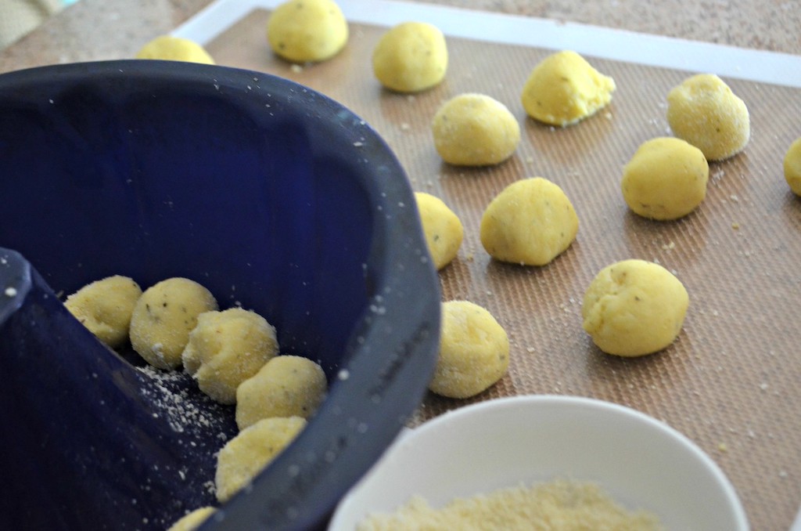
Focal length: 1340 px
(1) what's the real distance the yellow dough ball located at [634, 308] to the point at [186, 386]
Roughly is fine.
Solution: 16 cm
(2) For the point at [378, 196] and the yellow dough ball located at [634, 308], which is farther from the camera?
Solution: The yellow dough ball located at [634, 308]
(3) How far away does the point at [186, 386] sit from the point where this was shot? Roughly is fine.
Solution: 48 cm
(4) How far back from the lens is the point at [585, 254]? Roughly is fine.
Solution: 55 cm
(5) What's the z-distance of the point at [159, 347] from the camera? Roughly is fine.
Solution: 48 cm
